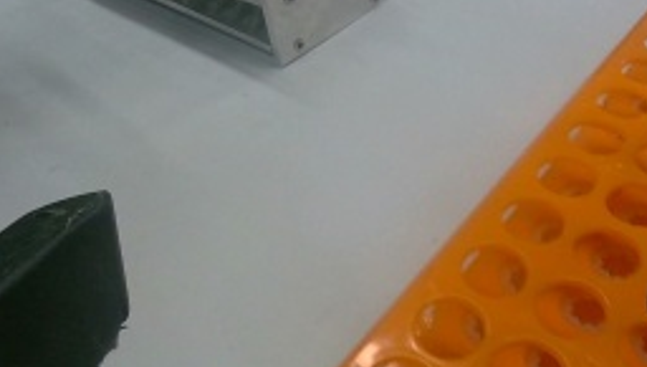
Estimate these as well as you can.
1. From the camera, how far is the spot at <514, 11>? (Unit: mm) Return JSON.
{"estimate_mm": 344}
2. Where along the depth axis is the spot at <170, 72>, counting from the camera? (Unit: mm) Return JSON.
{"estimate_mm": 361}
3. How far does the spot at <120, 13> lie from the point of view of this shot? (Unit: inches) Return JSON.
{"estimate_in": 17.1}
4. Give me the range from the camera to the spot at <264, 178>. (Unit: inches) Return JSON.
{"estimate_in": 10.7}
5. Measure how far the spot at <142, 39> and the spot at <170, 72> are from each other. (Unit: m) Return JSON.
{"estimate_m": 0.057}
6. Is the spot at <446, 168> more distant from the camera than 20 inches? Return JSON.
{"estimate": false}
